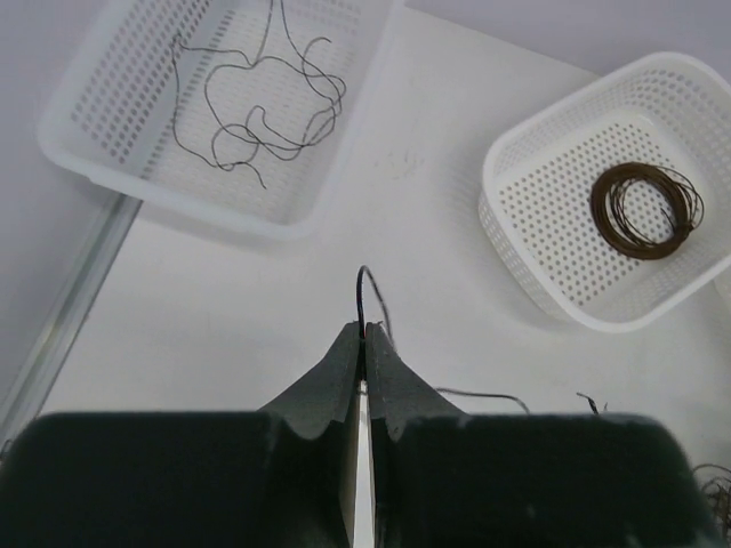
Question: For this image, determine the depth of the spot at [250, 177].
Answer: 51.1cm

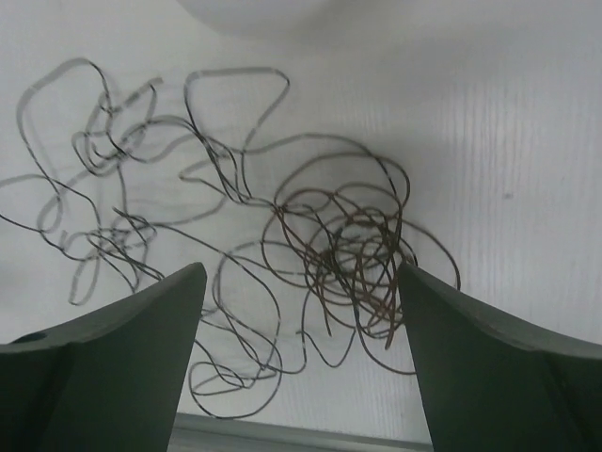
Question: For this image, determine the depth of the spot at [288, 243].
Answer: 25.0cm

